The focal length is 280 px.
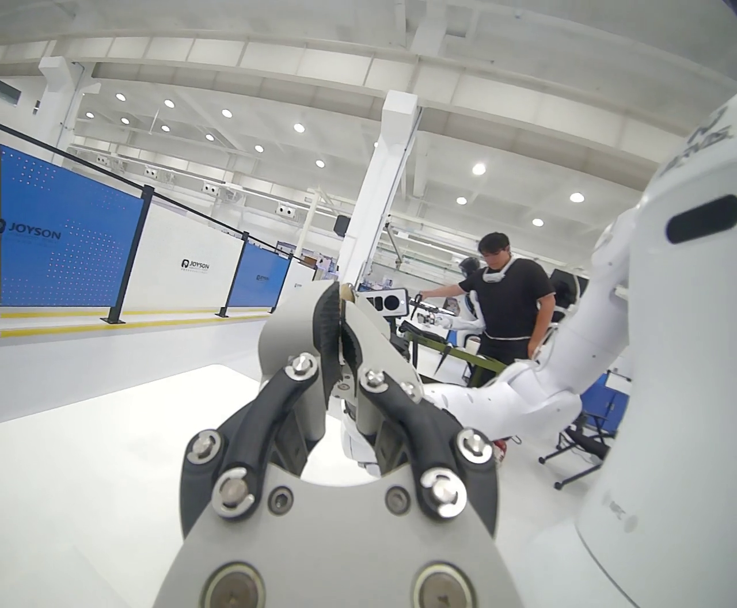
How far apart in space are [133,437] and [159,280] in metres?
2.598

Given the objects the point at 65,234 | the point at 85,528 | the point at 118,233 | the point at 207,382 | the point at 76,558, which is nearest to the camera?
the point at 76,558

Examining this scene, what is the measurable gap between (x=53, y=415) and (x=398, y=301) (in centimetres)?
54.6

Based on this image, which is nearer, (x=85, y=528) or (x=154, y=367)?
(x=85, y=528)

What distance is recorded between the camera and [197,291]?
3.064m

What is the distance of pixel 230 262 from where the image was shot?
3427mm

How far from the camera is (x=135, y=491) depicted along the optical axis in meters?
0.337

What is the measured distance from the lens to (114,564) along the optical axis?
0.246m

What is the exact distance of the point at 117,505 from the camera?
307 millimetres

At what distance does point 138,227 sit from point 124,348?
3.271 feet

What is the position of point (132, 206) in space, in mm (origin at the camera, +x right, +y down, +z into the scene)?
(-1674, -780, 2052)

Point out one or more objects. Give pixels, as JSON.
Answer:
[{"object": "key", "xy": [348, 293]}]

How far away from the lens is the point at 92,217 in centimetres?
180.5

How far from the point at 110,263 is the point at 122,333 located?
21.63 inches

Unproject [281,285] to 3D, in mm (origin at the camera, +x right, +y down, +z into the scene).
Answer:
(-1195, -379, 4908)

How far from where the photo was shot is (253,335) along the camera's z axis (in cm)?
325.7

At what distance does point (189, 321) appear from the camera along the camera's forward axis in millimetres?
2875

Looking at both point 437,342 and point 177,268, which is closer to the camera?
point 437,342
